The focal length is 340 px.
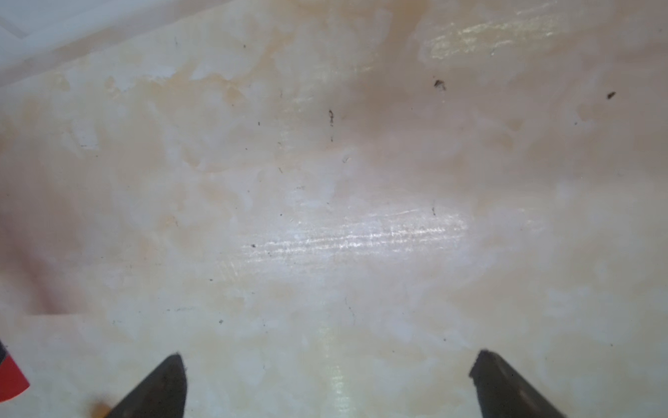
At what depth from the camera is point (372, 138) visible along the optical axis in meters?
0.143

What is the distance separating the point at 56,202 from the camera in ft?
0.620

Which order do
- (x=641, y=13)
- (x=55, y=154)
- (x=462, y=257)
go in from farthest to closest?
(x=55, y=154), (x=462, y=257), (x=641, y=13)

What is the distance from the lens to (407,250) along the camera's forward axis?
0.525ft

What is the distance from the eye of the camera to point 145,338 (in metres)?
0.216

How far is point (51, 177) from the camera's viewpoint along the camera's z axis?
183 millimetres

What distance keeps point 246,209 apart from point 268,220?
0.041 feet

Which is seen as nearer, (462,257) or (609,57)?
(609,57)

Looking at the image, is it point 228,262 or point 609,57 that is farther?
point 228,262

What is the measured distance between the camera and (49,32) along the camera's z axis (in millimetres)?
116

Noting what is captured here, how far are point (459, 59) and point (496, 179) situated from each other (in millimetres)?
49

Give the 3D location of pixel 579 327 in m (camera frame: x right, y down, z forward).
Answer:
(0.112, 0.050, 0.159)

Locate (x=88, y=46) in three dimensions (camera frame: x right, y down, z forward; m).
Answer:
(-0.116, -0.072, 0.151)

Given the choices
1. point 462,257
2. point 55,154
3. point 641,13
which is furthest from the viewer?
point 55,154

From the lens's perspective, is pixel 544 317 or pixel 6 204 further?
pixel 6 204

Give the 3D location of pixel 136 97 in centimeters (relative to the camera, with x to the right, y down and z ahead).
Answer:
(-9.5, -5.0, 15.6)

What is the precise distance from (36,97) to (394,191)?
186 mm

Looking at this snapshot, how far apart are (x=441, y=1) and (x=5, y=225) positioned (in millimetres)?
267

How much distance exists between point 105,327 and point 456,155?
0.764ft

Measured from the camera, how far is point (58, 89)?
0.162 meters

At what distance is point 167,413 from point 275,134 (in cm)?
10.3

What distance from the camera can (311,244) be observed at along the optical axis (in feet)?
0.552

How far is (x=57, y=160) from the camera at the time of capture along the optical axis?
0.178 meters
